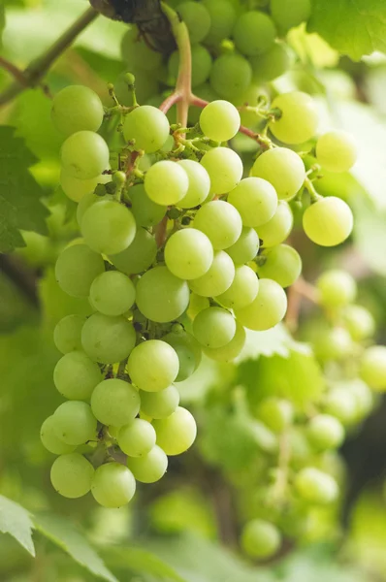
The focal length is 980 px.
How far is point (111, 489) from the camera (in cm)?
29.6
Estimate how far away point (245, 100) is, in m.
0.38
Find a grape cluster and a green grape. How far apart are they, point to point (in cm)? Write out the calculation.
Grape cluster: pixel (170, 274), depth: about 29.8 cm
Green grape: pixel (108, 227), depth: about 28.5 cm
Difference across the image: about 2.2 cm
Depth difference = 29.8 - 28.5 = 1.3 cm
Distance = sqrt(difference across the image^2 + depth difference^2) = sqrt(2.2^2 + 1.3^2) = 2.6 cm
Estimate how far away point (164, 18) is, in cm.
35.6
